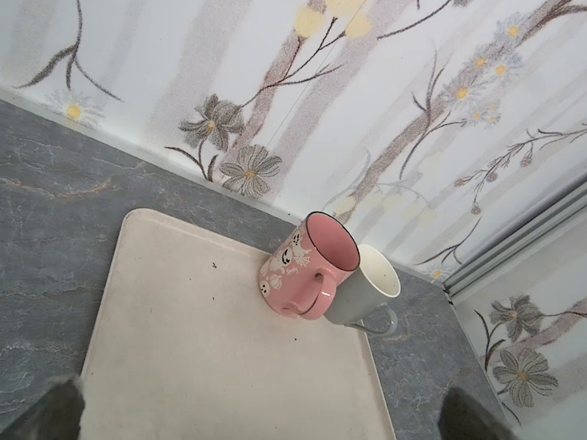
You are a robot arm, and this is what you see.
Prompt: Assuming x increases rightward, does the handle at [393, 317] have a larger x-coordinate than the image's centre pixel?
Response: yes

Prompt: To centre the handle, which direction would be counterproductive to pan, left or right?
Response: left

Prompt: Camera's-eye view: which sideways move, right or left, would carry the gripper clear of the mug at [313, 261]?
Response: left

